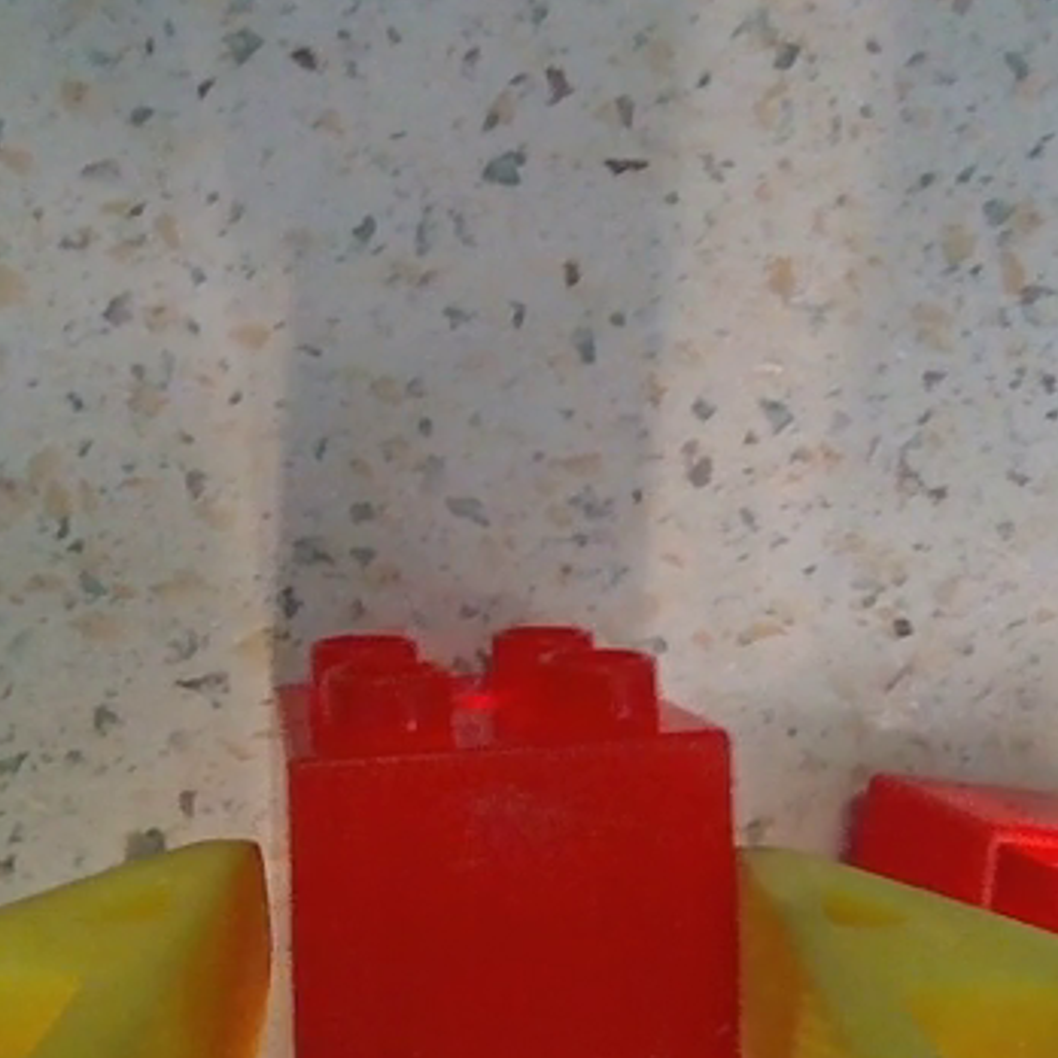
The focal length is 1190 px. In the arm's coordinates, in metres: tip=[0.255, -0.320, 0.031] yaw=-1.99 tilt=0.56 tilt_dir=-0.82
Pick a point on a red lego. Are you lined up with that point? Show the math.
Red lego: pixel (512, 834)
Going straight down, the gripper lands at: (490, 910)
Offset right in the picture ≈ -0.001 m
Offset up in the picture ≈ 0.009 m
Picture right, in the arm's axes = (cos(yaw), sin(yaw)) = (cos(-1.99), sin(-1.99)) = (-0.407, -0.913)
Picture up, in the arm's axes = (-sin(yaw), cos(yaw)) = (0.913, -0.407)
Move = offset right · picture right + offset up · picture up = -0.001 · (-0.407, -0.913) + 0.009 · (0.913, -0.407) = (0.009, -0.003) m
Goal = tip + move = (0.255, -0.320) + (0.009, -0.003) = (0.264, -0.323) m
Distance to move = √(0.009² + (-0.003)²) = 0.009 m
Lined up (within 0.02 m)? 0.009 < 0.02, so yes
